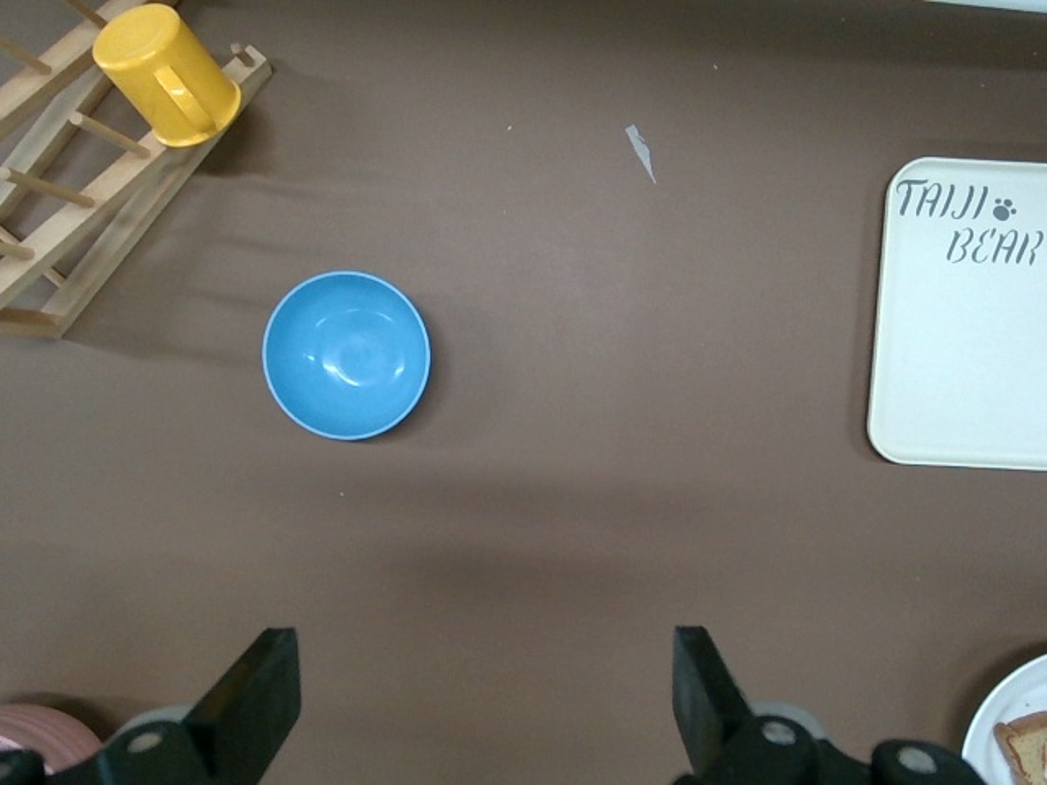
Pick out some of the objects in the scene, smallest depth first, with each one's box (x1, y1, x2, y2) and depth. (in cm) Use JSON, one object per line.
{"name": "yellow mug", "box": [93, 3, 242, 147], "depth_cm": 42.8}
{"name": "wooden dish rack", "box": [0, 0, 272, 339], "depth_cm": 53.8}
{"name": "blue bowl", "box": [262, 271, 430, 440], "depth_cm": 54.6}
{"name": "white tray", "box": [869, 159, 1047, 469], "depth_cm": 55.6}

